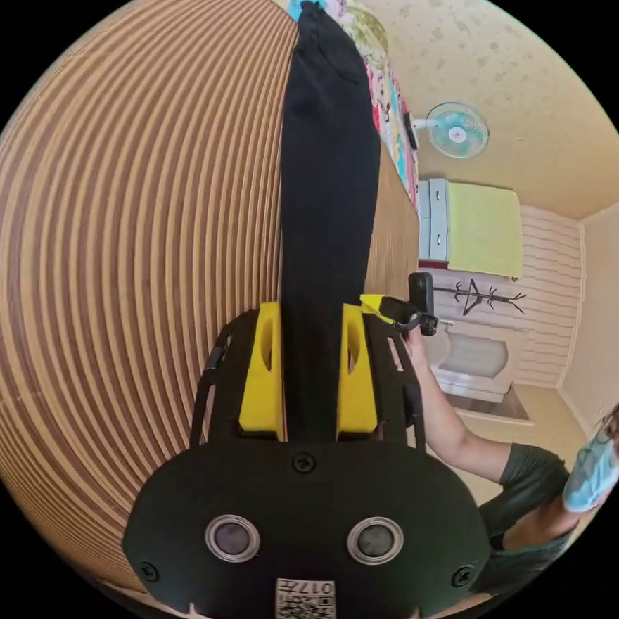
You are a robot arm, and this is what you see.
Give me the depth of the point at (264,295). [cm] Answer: About 14.8 cm.
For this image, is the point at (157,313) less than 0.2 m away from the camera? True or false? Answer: True.
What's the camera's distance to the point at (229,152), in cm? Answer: About 9.6 cm.
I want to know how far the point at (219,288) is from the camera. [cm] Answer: About 11.6 cm.
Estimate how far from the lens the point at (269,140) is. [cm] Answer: About 11.7 cm.
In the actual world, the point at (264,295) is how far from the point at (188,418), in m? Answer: About 0.103 m.
